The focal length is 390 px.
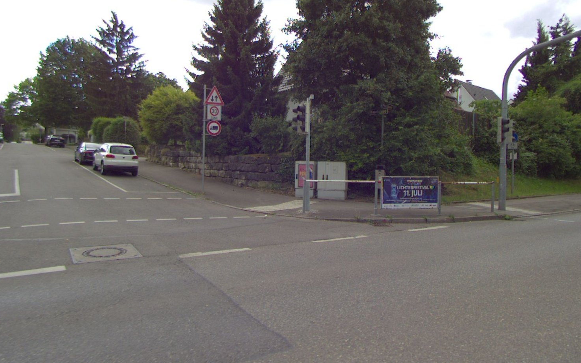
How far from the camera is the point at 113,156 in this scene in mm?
19372

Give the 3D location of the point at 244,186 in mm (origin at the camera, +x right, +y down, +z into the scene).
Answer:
(-2030, 196, 16873)

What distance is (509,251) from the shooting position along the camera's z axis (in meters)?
7.07

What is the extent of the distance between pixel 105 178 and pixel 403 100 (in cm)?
1330

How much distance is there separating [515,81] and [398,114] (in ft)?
79.0

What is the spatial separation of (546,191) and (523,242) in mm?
13798

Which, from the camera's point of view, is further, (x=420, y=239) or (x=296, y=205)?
(x=296, y=205)

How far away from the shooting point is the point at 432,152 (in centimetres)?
1747

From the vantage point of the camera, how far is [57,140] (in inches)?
1837

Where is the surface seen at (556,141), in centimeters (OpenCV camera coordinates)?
(1492, -220, 2263)

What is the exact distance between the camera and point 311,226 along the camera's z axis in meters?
9.26

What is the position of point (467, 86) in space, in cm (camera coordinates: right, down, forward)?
(2395, -1242, 5356)

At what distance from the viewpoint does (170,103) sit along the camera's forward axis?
2702cm

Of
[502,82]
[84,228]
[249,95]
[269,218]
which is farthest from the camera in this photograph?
[249,95]

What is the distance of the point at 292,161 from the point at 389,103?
4.71 meters

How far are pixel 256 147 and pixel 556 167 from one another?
18.0 metres

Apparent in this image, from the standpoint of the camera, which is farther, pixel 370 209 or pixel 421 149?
pixel 421 149

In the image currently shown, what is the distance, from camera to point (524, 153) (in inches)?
899

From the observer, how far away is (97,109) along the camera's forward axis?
54.5 metres

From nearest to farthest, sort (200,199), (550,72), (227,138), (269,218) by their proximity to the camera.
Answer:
1. (269,218)
2. (200,199)
3. (227,138)
4. (550,72)

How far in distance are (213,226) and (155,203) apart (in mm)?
3586

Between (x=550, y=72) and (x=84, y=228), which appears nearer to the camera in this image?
(x=84, y=228)

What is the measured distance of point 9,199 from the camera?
10499 millimetres
